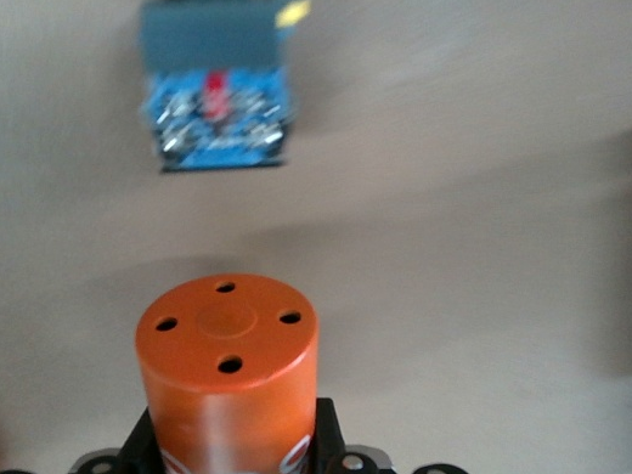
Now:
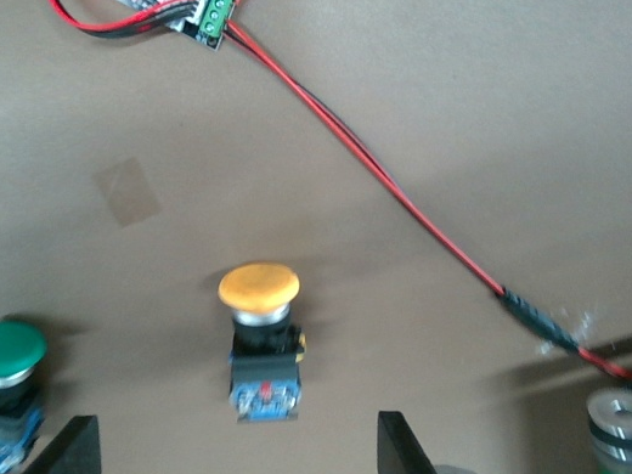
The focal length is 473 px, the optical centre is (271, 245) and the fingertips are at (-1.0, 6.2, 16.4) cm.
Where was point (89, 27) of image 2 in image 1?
out of view
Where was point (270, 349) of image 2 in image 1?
out of view
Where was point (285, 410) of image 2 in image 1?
[258, 154]
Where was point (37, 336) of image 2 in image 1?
out of view
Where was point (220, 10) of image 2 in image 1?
out of view
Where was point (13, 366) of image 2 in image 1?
out of view
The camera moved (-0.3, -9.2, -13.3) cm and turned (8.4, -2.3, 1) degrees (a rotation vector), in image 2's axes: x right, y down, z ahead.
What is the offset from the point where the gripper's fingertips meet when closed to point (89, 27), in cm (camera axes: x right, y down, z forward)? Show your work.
In image 1: out of view, so can't triangulate
Estimated depth: about 19.8 cm
Right of the camera: about -7.7 cm
Down from the camera: about -9.3 cm
From the fingertips = (right, down, depth) - fingertips = (-7.7, -9.3, 19.8) - (-1.0, 6.2, 16.4) = (-6.7, -15.5, 3.4) cm
If I closed now, would that point be between the fingertips? no
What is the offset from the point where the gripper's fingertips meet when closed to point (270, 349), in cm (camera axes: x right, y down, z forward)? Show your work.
In image 1: out of view, so can't triangulate
Estimated depth: about 23.5 cm
Right of the camera = (x - centre x) * depth / focal length = (270 - 271) * 23.5 / 473 = 0.0 cm
Down from the camera = (y - centre y) * depth / focal length = (349 - 245) * 23.5 / 473 = 5.2 cm
From the fingertips = (right, down, depth) - fingertips = (0.0, 5.2, 23.5) - (-1.0, 6.2, 16.4) = (1.0, -1.0, 7.1) cm
If I closed now, would that point be between the fingertips? no
